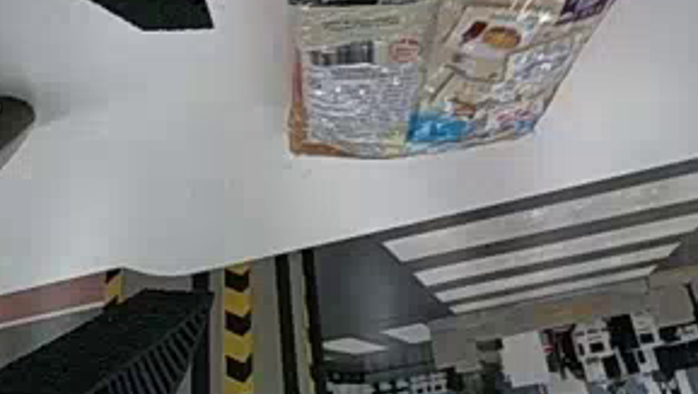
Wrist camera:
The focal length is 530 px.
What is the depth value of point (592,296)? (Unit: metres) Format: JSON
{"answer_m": 6.38}
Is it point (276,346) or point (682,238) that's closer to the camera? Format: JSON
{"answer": "point (276,346)"}
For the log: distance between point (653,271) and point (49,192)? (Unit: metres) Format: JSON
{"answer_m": 6.23}
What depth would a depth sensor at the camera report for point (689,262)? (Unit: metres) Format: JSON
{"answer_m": 5.25}
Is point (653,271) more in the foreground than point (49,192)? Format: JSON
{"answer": false}
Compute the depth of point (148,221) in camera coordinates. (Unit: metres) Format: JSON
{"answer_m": 0.53}
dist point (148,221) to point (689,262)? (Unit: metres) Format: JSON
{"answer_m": 6.08}
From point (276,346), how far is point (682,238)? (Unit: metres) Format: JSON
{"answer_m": 3.53}
